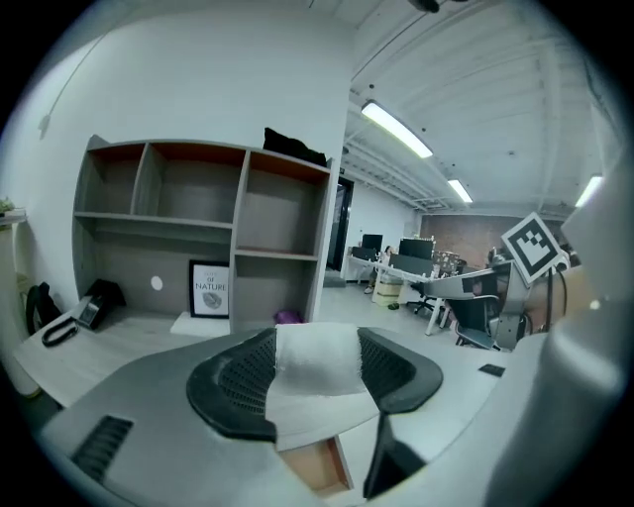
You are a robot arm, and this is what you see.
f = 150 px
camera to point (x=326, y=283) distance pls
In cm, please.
344 cm.

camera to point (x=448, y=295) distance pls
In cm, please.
16 cm.

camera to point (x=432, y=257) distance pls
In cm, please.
179 cm.

